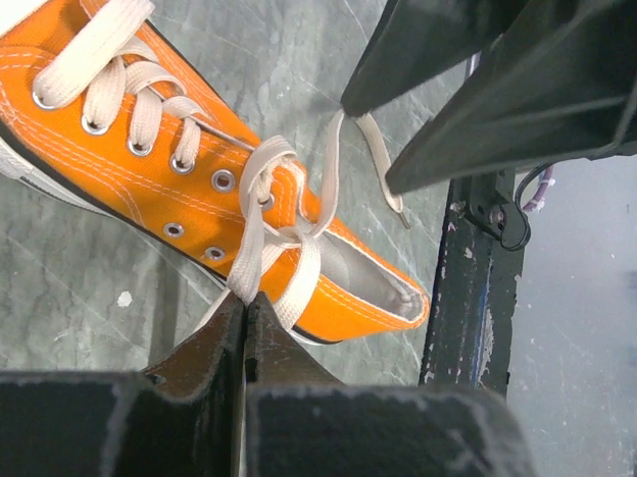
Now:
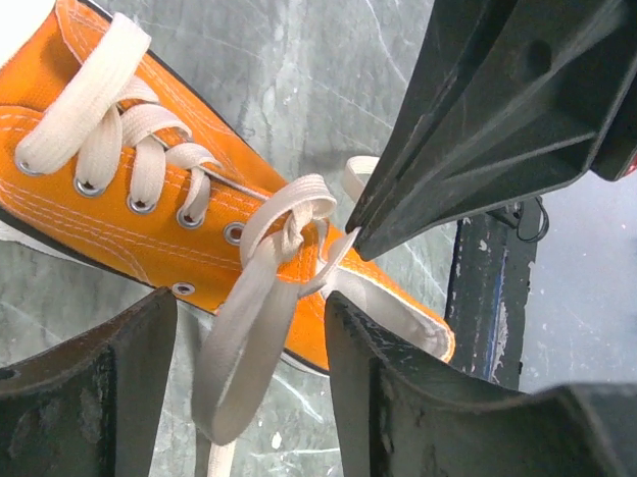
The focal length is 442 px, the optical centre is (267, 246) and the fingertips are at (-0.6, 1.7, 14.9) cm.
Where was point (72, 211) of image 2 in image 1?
[78, 146]
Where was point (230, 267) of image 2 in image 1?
[216, 213]
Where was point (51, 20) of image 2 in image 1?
out of view
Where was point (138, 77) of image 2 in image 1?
[142, 41]
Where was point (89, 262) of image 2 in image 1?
[89, 200]
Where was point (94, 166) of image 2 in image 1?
[99, 108]
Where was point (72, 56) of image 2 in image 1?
[85, 14]
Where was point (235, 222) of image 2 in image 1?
[221, 170]
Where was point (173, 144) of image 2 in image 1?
[168, 96]
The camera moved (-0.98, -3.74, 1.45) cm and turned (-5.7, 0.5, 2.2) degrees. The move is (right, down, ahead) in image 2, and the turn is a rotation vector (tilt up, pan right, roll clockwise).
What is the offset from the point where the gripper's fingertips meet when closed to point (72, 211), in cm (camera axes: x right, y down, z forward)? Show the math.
In image 1: (78, 146)
Lens distortion: small
With the camera's turn undone = (78, 146) rotated by (5.7, -0.5, -2.2) degrees = (63, 106)
Shift in y = 106 − 211 = -105 px
Pixels from centre = 106 − 246 = -140 px
Depth = (focal length × move down − pixels from centre × move ahead) / shift = (442 × (-3.74) − (-140) × 1.45) / (-105) = (-1653.08 − (-203)) / (-105) = -1450.08 / (-105) = 13.8 cm
Right of the camera = (x − centre x) × depth / focal length = (72 − 267) × 13.8 / 442 = -6.1 cm
Down from the camera = (y − centre y) × depth / focal length = (211 − 246) × 13.8 / 442 = -1.1 cm
From the fingertips = (right, down, depth) − fingertips = (-6.1, -1.1, 13.8) − (-0.6, 1.7, 14.9) = (-5.5, -2.8, -1.1) cm
Would closing now pinch that exact spot? no
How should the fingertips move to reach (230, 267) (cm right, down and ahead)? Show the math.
In image 1: (216, 213)
Lens distortion: small
With the camera's turn undone = (216, 213) rotated by (5.7, -0.5, -2.2) degrees = (209, 170)
Shift in y = 170 − 267 = -97 px
Pixels from centre = 170 − 246 = -76 px
Depth = (focal length × move down − pixels from centre × move ahead) / shift = (442 × (-3.74) − (-76) × 1.45) / (-97) = (-1653.08 − (-110.2)) / (-97) = -1542.88 / (-97) = 15.9 cm
Right of the camera = (x − centre x) × depth / focal length = (230 − 267) × 15.9 / 442 = -1.3 cm
Down from the camera = (y − centre y) × depth / focal length = (267 − 246) × 15.9 / 442 = 0.8 cm
From the fingertips = (right, down, depth) − fingertips = (-1.3, 0.8, 15.9) − (-0.6, 1.7, 14.9) = (-0.7, -0.9, 1.0) cm
Would closing now pinch that exact spot? maybe
